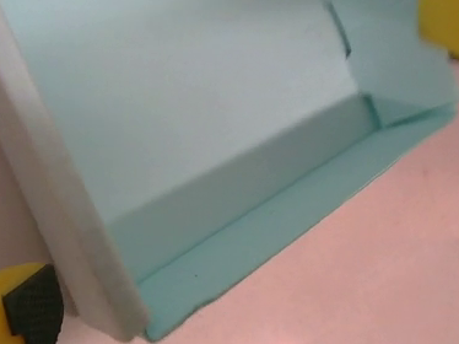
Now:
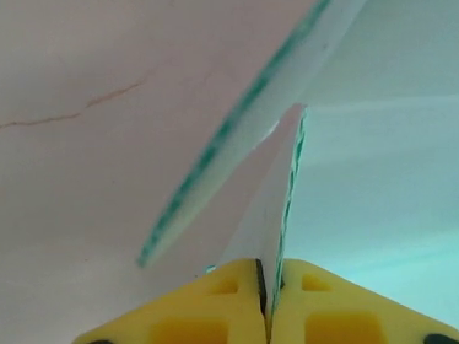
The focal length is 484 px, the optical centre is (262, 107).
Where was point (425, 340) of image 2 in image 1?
on the gripper
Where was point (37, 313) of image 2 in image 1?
out of view
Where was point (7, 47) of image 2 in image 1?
out of view
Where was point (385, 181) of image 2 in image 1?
out of view
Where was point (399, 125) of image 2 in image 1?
out of view
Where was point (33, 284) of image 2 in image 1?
out of view
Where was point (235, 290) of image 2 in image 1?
on the gripper
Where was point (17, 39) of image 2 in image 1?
out of view
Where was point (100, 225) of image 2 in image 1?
out of view
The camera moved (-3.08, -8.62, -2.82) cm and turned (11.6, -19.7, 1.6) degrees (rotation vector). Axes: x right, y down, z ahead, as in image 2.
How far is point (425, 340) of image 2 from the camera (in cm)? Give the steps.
In image 1: it moves with the camera, so can't triangulate
Estimated depth ≈ 6.2 cm
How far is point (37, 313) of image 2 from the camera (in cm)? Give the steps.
In image 1: out of view, so can't triangulate
Estimated depth ≈ 17.0 cm
